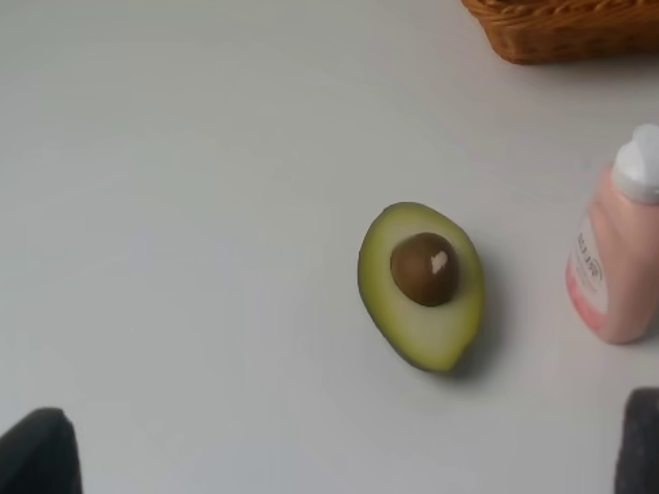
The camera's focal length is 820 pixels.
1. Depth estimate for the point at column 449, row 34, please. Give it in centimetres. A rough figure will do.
Around 57 centimetres.
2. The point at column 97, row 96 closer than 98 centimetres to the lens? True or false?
true
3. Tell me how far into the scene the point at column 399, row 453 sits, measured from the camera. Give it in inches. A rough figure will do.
It's about 15 inches away.
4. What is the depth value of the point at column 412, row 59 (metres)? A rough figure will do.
0.56 metres from the camera.
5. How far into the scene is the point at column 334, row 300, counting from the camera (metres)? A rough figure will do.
Approximately 0.44 metres.
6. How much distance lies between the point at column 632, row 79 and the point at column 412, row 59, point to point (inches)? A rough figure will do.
Straight line: 6 inches.
